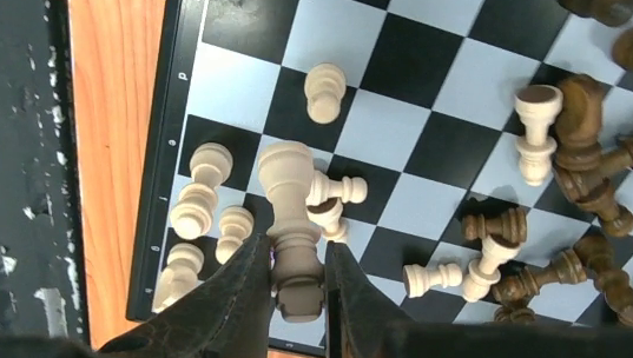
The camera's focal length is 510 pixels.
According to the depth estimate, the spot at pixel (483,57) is 19 cm from the camera.
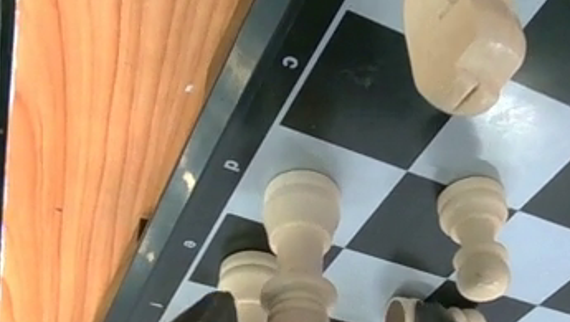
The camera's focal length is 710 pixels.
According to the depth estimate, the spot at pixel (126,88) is 17 cm from the camera.
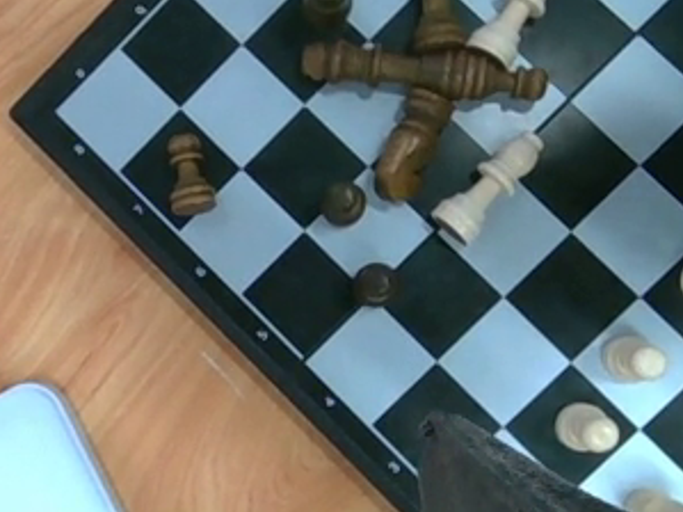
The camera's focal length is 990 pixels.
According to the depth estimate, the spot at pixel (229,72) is 36 cm from the camera.
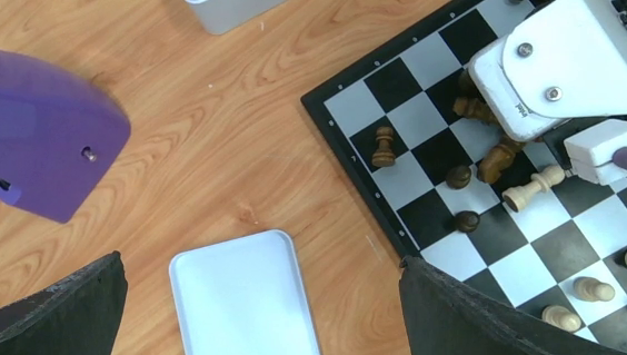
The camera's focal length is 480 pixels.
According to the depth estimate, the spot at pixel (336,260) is 36 cm from the camera.
